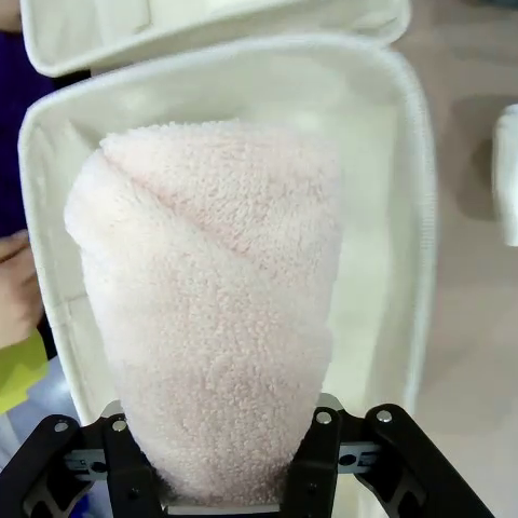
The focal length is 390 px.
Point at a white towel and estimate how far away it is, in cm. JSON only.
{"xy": [204, 226], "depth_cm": 8.5}
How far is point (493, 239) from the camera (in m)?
0.22
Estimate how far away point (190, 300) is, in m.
0.09
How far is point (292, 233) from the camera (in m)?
0.09
